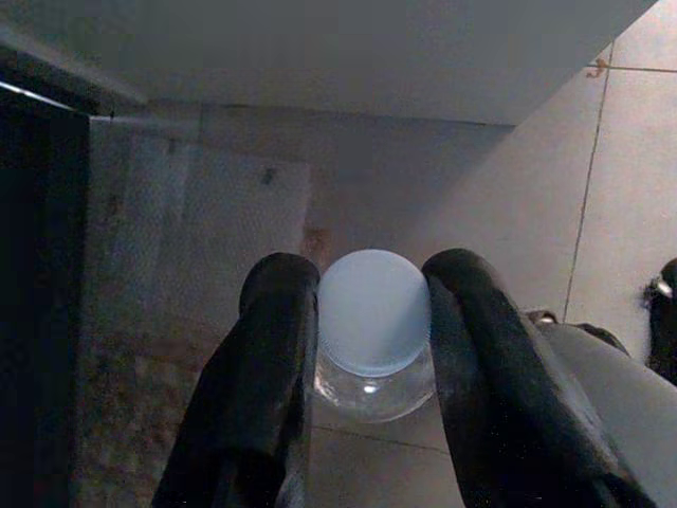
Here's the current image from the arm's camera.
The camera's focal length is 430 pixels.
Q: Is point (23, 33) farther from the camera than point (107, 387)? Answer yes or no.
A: No.
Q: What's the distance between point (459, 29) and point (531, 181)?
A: 35 cm.
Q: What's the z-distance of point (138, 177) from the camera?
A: 70 cm.
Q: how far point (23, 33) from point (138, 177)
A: 27 cm.
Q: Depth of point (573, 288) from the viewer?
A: 61 cm.
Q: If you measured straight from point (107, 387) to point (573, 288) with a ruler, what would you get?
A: 77 cm.
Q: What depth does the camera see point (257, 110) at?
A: 66 cm.
